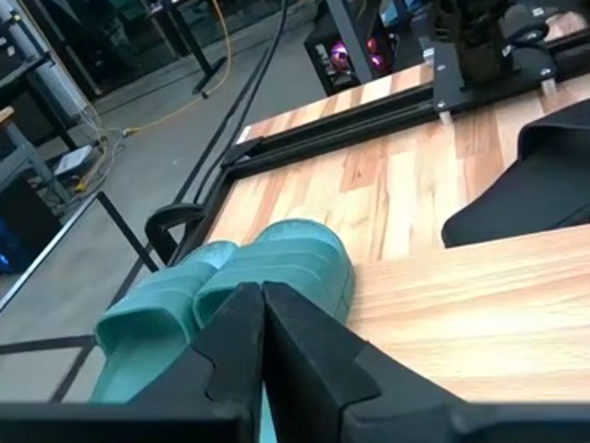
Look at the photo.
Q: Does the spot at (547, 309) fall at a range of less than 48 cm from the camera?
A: yes
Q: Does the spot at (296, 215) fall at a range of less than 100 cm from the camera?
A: yes
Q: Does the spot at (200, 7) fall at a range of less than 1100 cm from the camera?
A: yes
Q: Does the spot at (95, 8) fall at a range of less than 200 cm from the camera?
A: no
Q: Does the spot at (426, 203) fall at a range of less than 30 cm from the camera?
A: no
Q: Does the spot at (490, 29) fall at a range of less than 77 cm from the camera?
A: yes
